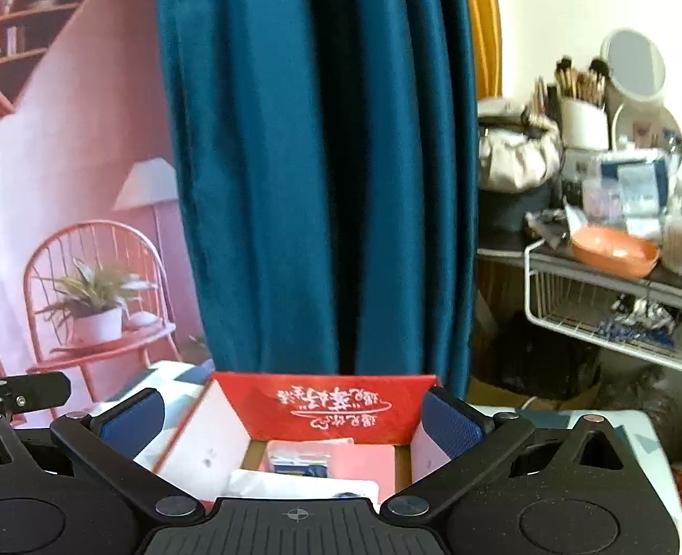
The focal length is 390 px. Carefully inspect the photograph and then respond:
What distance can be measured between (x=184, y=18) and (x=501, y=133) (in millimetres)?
532

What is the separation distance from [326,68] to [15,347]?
966 mm

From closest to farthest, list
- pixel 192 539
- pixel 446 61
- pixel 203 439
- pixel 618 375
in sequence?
pixel 192 539
pixel 203 439
pixel 446 61
pixel 618 375

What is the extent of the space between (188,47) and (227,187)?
0.718ft

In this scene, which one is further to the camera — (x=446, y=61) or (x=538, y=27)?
(x=538, y=27)

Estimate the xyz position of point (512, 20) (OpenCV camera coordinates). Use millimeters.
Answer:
(461, -657, 790)

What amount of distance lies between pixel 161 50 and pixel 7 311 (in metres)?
0.757

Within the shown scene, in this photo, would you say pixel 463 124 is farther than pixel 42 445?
Yes

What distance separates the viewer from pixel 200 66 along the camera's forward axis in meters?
0.469

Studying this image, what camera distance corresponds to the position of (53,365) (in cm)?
82.9

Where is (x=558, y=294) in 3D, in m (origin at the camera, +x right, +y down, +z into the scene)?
(0.394, 0.026, 0.636)

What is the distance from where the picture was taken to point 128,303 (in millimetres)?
952

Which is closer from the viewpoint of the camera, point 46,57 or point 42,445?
point 42,445

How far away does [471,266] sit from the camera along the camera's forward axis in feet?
2.039

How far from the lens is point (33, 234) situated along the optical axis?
745mm

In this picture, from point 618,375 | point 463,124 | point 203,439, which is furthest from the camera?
point 618,375

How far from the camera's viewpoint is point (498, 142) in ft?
1.981

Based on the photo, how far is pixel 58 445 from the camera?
64 mm

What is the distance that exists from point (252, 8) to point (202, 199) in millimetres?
290

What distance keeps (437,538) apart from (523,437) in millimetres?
37

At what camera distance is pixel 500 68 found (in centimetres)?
82.4

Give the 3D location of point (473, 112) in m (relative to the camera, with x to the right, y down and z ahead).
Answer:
(0.212, -0.257, 0.557)

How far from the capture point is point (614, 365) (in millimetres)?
892
